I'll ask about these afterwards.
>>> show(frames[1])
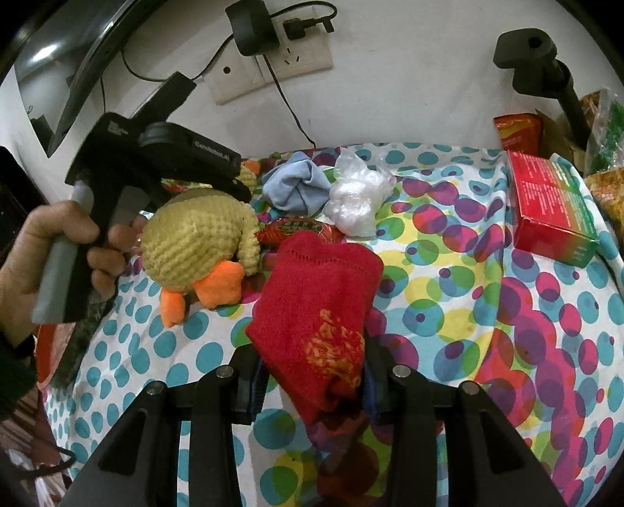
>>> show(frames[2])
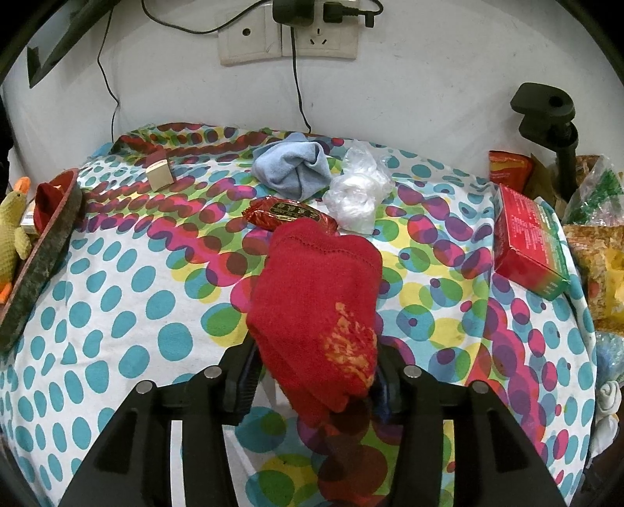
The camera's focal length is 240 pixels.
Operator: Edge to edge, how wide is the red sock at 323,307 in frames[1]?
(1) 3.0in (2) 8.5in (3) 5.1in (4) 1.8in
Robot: 4
